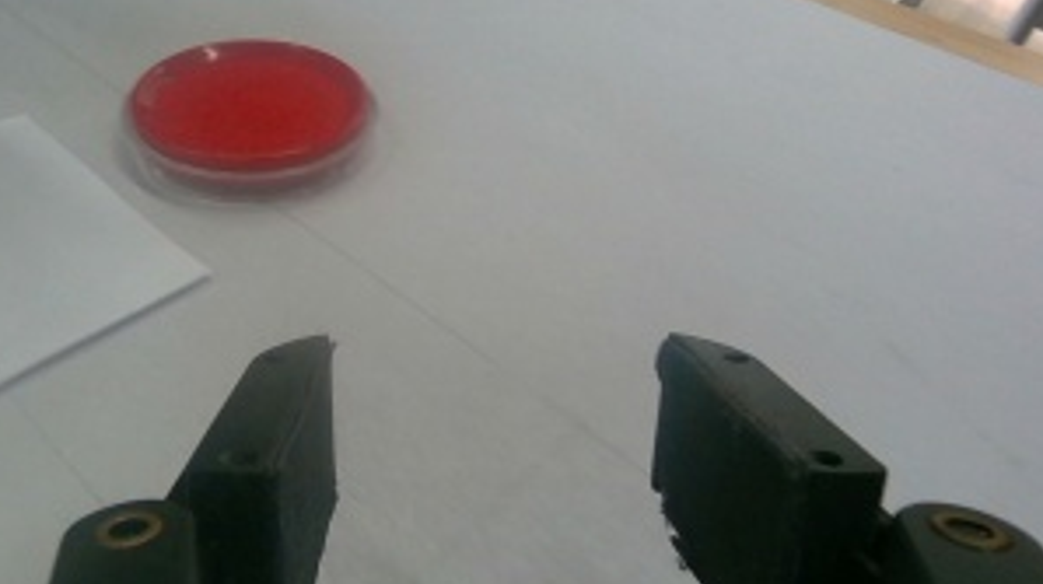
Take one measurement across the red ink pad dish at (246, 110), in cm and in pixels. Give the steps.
True size ≈ 7.2 cm
Edges: (131, 117), (369, 117)
Apparent size = 369 - 131 = 238 px
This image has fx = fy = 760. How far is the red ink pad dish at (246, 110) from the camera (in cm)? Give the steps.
Distance = focal length * true size / apparent size = 760 * 7.2 / 238 = 23.0 cm
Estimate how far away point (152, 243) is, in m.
0.212
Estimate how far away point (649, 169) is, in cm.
25.8
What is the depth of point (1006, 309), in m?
0.223
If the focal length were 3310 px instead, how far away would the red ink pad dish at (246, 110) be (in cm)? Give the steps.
Distance = focal length * true size / apparent size = 3310 * 7.2 / 238 = 100.1 cm
